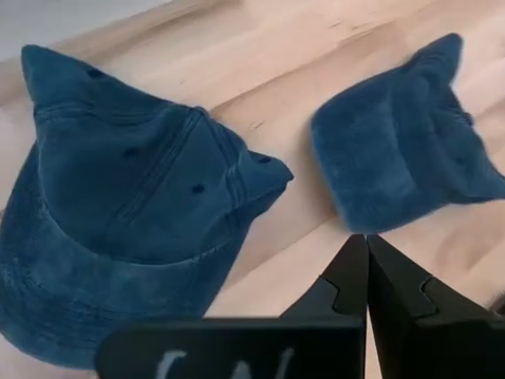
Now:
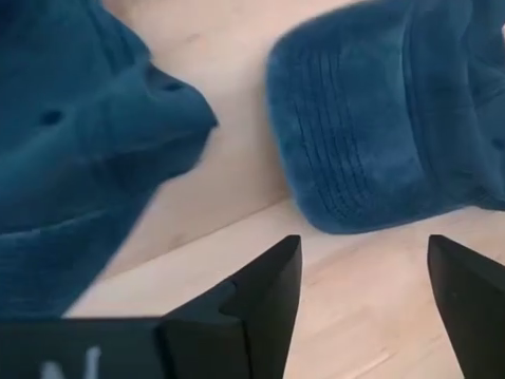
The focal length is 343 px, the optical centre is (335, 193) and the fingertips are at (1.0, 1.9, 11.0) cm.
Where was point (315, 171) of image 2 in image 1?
[351, 197]
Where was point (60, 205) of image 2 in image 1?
[212, 239]
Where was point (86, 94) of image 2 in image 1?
[212, 173]
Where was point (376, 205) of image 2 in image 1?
[390, 212]
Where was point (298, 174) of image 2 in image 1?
[342, 200]
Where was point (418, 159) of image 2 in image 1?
[412, 179]
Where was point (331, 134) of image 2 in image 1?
[357, 174]
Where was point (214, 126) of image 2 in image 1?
[291, 179]
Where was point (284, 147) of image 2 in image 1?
[332, 185]
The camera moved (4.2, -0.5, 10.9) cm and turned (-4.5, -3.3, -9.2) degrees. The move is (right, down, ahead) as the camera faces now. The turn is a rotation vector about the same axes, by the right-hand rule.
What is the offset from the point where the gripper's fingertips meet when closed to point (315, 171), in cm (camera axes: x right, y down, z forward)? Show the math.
Same point in image 1: (351, 197)
Lens distortion: small
Without the rotation = (351, 197) rotated by (4.5, 3.3, 9.2) degrees = (372, 174)
Disparity in x = 372 − 315 = 57 px
Pixels from centre = 372 − 335 = 37 px
Depth = (focal length × move right − pixels from centre × move ahead) ÷ disparity = (343 × 4.2 − 37 × 10.9) ÷ 57 = (1440.6 − 403.3) ÷ 57 = 1037.3 ÷ 57 = 18.2 cm
Right of the camera = (x − centre x) × depth ÷ focal length = (315 − 335) × 18.2 ÷ 343 = -1.1 cm
Down from the camera = (y − centre y) × depth ÷ focal length = (171 − 193) × 18.2 ÷ 343 = -1.2 cm
Offset = (right, down, depth) − fingertips = (-1.1, -1.2, 18.2) − (1.0, 1.9, 11.0) = (-2.1, -3.1, 7.2) cm
If I closed now, would that point be between the fingertips? no
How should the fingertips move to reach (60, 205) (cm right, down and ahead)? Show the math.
Same point in image 1: (212, 239)
Lens distortion: small
Without the rotation = (212, 239) rotated by (4.5, 3.3, 9.2) degrees = (231, 193)
Disparity in x = 231 − 60 = 171 px
Pixels from centre = 231 − 335 = -104 px
Depth = (focal length × move right − pixels from centre × move ahead) ÷ disparity = (343 × 4.2 − (-104) × 10.9) ÷ 171 = (1440.6 − (-1133.6)) ÷ 171 = 2574.2 ÷ 171 = 15.1 cm
Right of the camera ≈ -12.3 cm
Down from the camera ≈ 0.5 cm
Offset = (right, down, depth) − fingertips = (-12.3, 0.5, 15.1) − (1.0, 1.9, 11.0) = (-13.3, -1.4, 4.1) cm
If I closed now, would that point be between the fingertips? no
